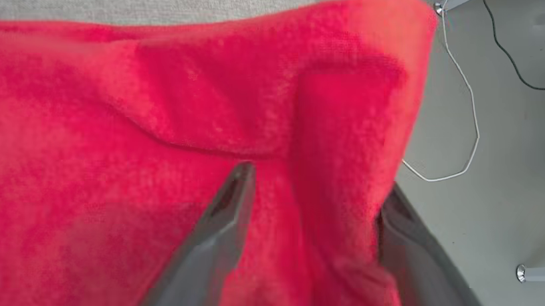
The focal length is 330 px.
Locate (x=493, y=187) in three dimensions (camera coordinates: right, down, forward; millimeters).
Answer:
(546, 87, 773)

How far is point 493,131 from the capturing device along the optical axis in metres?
0.808

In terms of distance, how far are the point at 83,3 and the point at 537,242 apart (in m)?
1.029

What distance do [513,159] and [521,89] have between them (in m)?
0.223

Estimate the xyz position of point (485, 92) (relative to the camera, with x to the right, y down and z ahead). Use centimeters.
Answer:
(56.6, -16.1, 82.7)

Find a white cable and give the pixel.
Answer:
(475, 129)

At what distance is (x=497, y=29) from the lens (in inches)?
34.67

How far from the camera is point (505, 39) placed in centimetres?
88.3

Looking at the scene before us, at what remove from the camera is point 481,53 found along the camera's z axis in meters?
0.848

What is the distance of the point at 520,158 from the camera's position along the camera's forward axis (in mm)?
814

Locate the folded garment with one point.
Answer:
[71, 137]

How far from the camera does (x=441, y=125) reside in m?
0.770

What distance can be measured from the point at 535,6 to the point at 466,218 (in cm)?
74.8

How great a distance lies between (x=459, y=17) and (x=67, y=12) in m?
0.979

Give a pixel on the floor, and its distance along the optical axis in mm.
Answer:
(539, 137), 850 mm

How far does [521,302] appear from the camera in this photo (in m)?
0.731

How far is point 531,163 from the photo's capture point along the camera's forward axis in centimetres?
82.3
